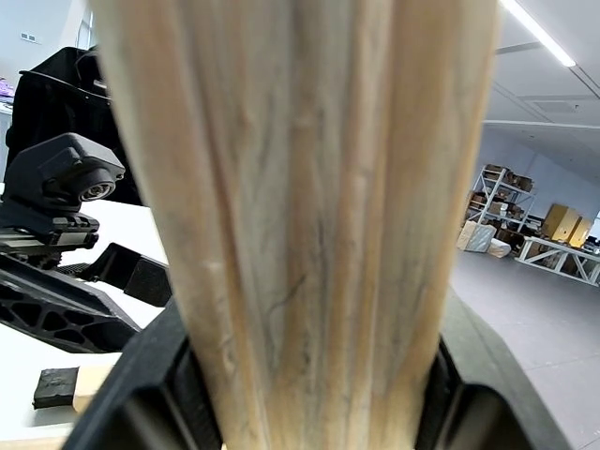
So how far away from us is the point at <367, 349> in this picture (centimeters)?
Roughly 5.8 centimeters from the viewpoint.
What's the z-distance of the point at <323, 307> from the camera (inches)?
The depth is 2.2 inches.
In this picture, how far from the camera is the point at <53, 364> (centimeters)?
25.1 centimeters from the camera.
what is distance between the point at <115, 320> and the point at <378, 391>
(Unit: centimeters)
Somewhere around 12.9 centimeters.
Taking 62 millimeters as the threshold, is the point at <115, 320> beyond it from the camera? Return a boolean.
True
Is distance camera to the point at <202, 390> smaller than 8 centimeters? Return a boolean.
True
